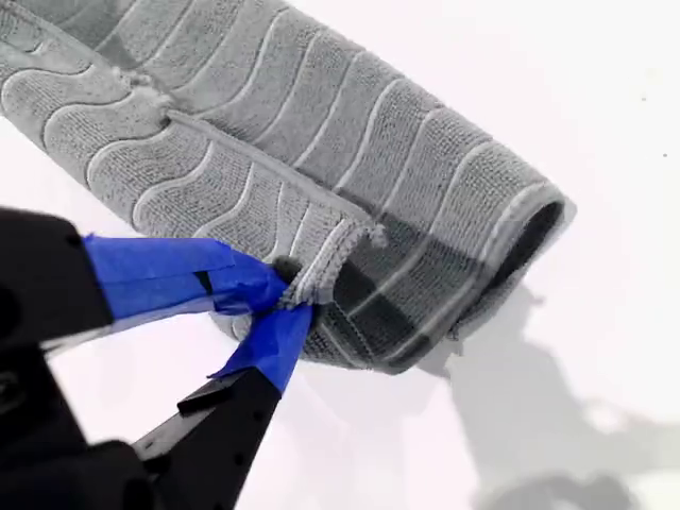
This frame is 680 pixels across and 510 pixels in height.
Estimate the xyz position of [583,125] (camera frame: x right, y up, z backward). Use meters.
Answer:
(0.085, 0.045, -0.171)

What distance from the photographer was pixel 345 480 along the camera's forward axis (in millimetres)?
224

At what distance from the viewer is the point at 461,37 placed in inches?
7.74

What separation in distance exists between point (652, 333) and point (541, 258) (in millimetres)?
44

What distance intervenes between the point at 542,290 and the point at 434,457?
0.282 ft

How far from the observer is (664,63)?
0.155m

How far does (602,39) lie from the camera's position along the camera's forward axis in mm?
165

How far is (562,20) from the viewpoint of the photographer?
17.3 cm

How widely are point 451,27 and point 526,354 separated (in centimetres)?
13.6

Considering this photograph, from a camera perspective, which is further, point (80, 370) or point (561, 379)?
point (80, 370)

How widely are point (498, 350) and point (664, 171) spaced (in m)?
0.087

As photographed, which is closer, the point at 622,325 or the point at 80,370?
the point at 622,325

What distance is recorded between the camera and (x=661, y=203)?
6.24 inches

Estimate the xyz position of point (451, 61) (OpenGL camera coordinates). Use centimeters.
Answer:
(4.5, 8.0, -20.0)

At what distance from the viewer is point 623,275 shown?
0.167 m

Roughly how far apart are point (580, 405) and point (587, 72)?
0.393 ft

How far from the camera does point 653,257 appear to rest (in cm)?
16.1

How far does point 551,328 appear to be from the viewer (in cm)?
18.4

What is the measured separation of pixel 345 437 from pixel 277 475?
0.046 metres

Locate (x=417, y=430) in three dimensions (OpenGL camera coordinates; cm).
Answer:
(3.2, -7.7, -20.9)
